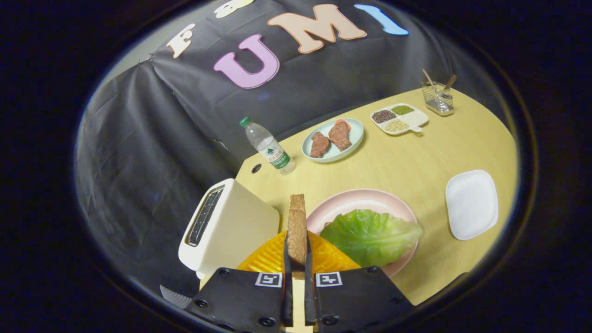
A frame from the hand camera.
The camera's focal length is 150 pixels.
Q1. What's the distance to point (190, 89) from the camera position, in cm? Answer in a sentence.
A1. The range from the camera to point (190, 89) is 57.6 centimetres.

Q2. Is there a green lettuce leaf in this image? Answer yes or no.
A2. Yes.

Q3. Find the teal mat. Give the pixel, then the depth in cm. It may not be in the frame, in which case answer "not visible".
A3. not visible

